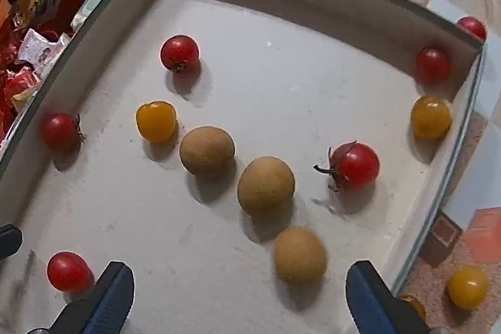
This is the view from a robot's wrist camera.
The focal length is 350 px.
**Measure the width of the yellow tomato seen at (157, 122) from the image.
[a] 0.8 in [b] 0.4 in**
a

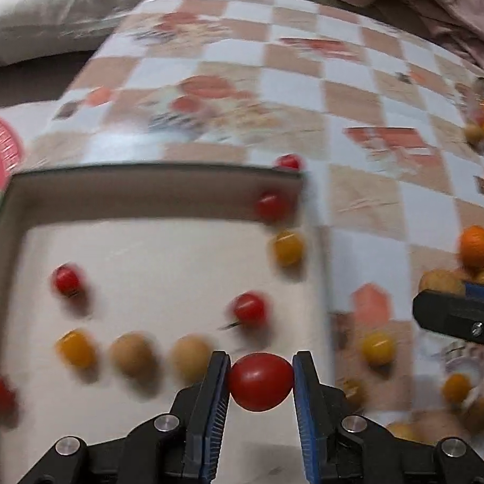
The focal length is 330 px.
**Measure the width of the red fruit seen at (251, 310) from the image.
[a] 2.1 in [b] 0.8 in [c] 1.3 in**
b

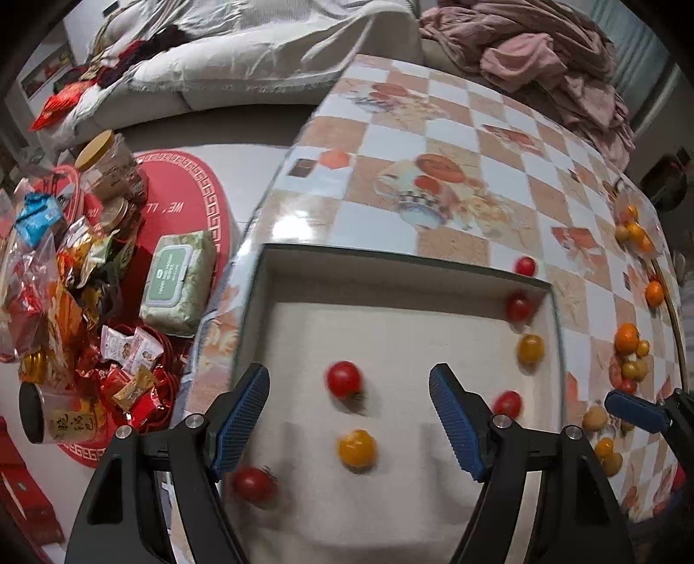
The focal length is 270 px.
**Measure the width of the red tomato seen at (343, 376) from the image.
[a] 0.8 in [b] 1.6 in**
a

